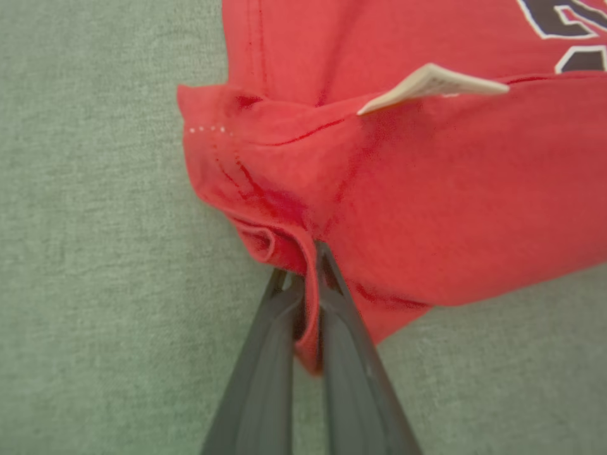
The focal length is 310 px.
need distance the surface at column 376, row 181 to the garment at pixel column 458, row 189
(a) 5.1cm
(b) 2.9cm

(b) 2.9cm

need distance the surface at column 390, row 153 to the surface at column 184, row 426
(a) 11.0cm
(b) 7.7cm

(a) 11.0cm

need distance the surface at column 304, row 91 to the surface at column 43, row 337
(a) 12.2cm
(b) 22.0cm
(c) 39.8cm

(a) 12.2cm

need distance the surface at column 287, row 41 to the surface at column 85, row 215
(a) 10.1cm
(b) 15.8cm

(a) 10.1cm

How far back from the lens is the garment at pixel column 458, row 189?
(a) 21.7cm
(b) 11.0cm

(b) 11.0cm

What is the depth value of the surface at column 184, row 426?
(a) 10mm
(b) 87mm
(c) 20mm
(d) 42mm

(b) 87mm

